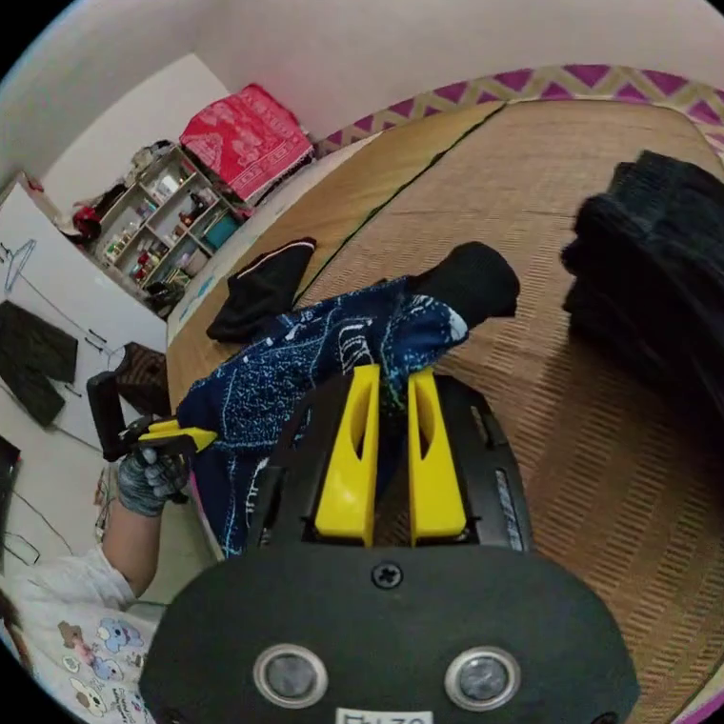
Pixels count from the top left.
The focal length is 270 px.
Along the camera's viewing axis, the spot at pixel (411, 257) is 0.522 m out.
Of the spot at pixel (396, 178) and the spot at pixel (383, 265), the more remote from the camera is the spot at pixel (396, 178).
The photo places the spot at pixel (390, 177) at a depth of 0.846 m.
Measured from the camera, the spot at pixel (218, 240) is 2.431 m away.
